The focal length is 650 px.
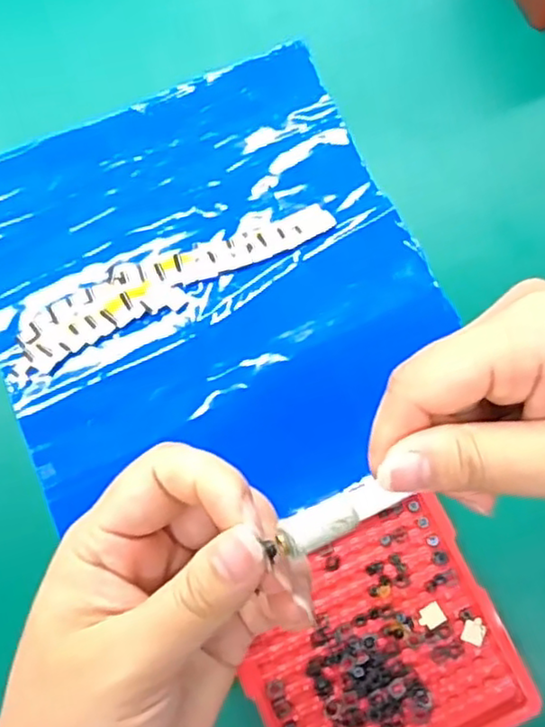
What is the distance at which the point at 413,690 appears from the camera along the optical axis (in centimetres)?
24.5

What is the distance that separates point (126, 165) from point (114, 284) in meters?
0.063

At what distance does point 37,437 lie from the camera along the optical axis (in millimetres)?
300

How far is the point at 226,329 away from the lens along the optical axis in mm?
306

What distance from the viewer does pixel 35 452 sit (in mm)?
297

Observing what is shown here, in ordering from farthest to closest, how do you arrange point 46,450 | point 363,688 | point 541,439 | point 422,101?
point 422,101 → point 46,450 → point 363,688 → point 541,439

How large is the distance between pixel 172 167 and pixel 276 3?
0.384ft

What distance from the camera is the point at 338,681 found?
0.249 metres

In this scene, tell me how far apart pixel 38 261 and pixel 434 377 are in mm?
220

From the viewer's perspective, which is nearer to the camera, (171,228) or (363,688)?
(363,688)

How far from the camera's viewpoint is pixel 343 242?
30.7 cm

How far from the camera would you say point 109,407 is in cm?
29.9

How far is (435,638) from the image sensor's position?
0.251m

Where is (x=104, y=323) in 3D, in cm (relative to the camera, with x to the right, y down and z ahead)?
(-7.5, -1.7, 30.9)

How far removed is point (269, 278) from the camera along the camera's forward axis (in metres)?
0.312

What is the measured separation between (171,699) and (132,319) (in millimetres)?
176

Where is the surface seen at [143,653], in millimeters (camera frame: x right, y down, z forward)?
(-33, 76, 171)

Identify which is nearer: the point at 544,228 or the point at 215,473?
the point at 215,473

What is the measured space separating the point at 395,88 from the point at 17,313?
21.5cm

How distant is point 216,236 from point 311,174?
0.183ft

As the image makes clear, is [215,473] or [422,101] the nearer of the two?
[215,473]

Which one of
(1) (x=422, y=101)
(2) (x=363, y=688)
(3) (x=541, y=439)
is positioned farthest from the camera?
(1) (x=422, y=101)

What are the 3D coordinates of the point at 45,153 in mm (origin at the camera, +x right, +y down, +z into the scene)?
(-110, -103, 342)
